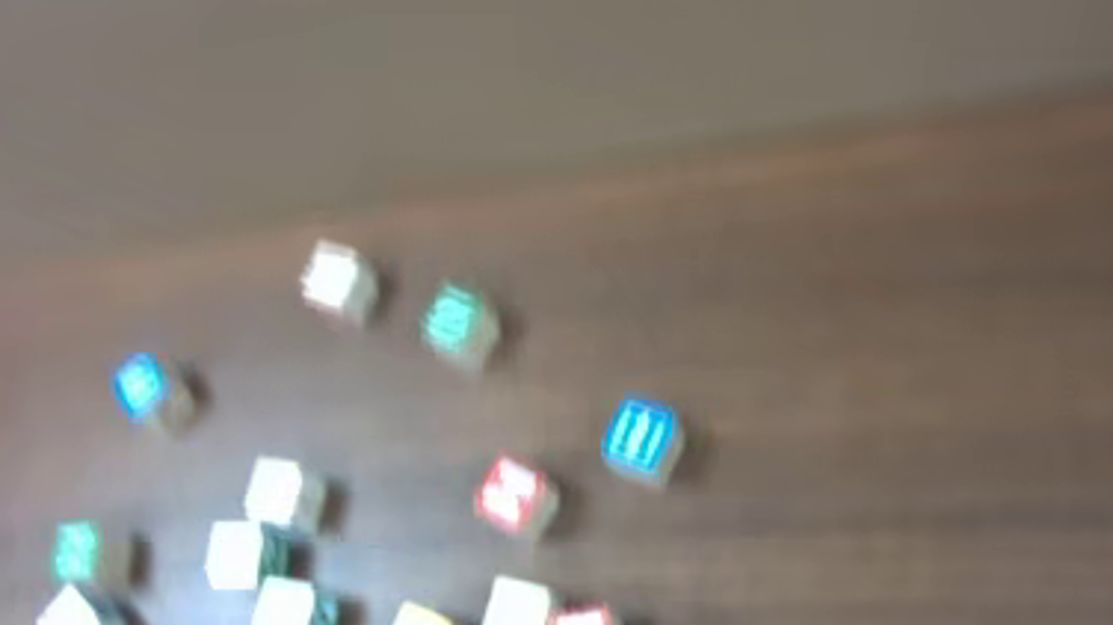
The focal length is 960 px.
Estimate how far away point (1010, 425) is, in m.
0.462
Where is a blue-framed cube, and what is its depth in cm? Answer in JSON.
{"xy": [646, 425], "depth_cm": 48.3}
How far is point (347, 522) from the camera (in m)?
0.546
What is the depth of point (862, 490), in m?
0.471
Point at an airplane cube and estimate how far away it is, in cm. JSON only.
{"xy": [522, 602], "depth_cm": 47.0}
